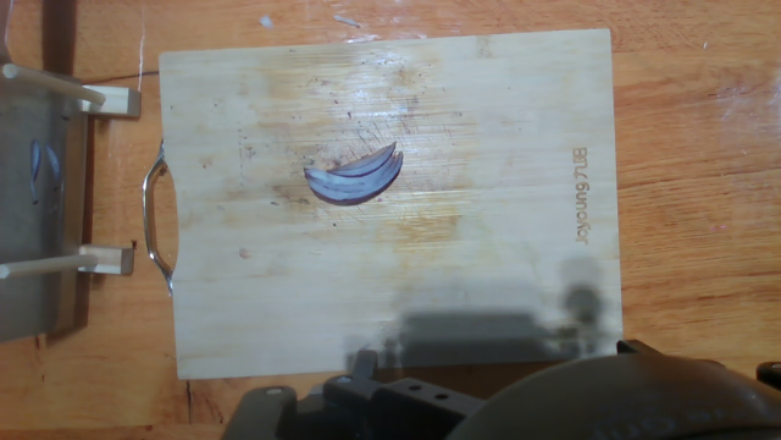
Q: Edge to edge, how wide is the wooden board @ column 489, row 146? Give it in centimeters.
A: 32.4 centimeters
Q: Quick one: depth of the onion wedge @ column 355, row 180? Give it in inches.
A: 15.8 inches or so.
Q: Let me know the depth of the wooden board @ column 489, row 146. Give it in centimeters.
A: Depth: 40.5 centimeters.
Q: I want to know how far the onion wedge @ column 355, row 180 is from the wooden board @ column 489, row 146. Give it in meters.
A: roughly 0.102 meters
